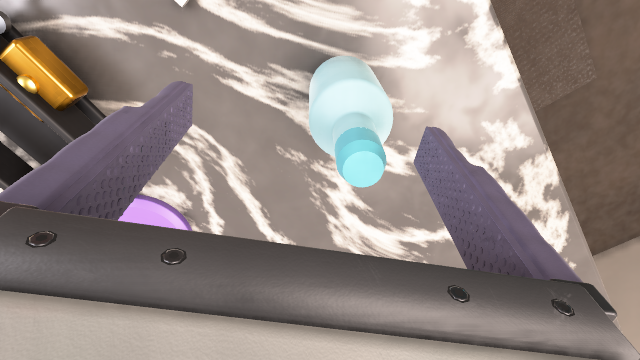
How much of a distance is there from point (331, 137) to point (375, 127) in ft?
0.097

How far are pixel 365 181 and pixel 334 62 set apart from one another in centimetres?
13.3

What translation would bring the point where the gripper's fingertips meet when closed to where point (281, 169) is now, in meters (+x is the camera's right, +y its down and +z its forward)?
(-0.033, 0.020, 0.165)

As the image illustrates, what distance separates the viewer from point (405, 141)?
1.174 feet

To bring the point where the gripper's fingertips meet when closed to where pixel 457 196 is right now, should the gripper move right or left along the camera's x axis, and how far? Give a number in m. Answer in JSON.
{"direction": "right", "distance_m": 0.065}

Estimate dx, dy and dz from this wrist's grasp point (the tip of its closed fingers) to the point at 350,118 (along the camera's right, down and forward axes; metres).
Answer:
(0.025, -0.007, 0.018)

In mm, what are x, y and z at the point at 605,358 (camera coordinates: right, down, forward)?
(56, 35, 72)

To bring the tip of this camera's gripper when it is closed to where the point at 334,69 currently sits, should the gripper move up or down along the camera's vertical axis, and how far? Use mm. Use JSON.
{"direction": "up", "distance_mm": 52}

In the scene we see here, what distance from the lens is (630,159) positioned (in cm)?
137.1

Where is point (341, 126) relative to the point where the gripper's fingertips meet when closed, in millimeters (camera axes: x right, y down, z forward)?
(19, -2, 15)

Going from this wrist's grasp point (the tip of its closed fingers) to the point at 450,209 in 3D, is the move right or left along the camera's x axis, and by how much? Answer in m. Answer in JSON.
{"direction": "right", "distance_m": 0.063}

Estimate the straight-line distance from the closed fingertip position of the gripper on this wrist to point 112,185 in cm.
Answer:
11.2

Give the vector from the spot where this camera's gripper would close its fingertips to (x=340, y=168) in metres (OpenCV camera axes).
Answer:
(0.017, 0.025, -0.009)

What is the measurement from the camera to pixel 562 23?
3.668 ft

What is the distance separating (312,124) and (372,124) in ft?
0.154

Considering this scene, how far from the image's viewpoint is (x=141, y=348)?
53 millimetres

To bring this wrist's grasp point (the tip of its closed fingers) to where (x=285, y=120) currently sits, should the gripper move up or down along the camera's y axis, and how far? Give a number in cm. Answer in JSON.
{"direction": "up", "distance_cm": 2.5}

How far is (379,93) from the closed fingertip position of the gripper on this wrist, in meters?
0.065

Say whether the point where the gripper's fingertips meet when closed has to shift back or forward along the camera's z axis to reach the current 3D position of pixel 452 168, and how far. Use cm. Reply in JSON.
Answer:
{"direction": "back", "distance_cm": 4.0}

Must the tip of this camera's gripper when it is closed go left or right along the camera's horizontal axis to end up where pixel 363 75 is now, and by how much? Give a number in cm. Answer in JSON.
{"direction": "right", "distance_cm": 3.6}
